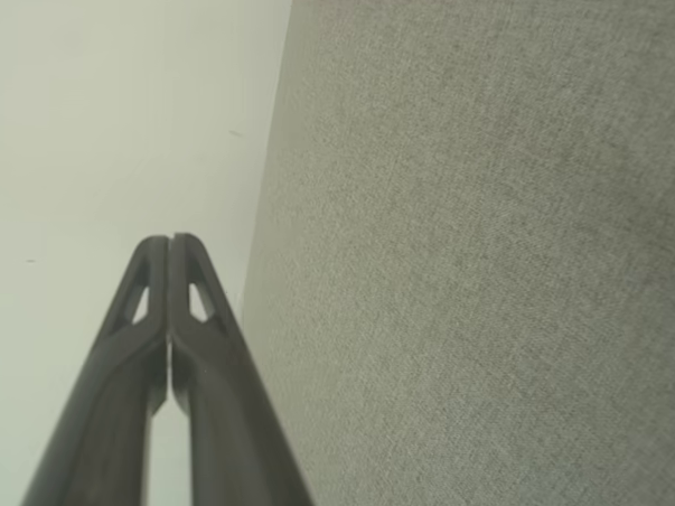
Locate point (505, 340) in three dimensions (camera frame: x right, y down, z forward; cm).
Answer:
(5.6, 3.0, 21.5)

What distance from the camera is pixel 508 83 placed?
220mm

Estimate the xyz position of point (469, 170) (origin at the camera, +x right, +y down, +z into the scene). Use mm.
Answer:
(49, -32, 235)

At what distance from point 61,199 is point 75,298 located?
0.438 ft

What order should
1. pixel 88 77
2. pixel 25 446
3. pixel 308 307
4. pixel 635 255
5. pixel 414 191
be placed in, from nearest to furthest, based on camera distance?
pixel 635 255
pixel 414 191
pixel 308 307
pixel 88 77
pixel 25 446

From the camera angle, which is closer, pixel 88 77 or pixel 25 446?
pixel 88 77

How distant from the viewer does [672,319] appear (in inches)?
6.53

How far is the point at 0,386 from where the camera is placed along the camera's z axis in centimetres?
66.3

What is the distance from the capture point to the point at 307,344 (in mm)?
364

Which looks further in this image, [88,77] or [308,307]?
[88,77]

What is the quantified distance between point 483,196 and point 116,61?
478mm

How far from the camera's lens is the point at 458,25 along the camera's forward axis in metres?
0.25

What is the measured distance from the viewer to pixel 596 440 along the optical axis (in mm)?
182

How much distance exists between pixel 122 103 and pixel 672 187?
54.4 cm

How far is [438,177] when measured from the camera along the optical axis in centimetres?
25.2

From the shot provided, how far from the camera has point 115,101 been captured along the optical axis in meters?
0.58

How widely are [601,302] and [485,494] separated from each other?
83 millimetres

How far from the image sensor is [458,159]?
24.1cm

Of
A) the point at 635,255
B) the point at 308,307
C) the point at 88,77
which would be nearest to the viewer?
the point at 635,255

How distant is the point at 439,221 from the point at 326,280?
0.11m

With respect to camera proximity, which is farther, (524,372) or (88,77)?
(88,77)

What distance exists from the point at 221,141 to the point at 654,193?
52.3 cm

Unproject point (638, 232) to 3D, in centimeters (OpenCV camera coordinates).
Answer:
(8.0, -0.6, 17.5)
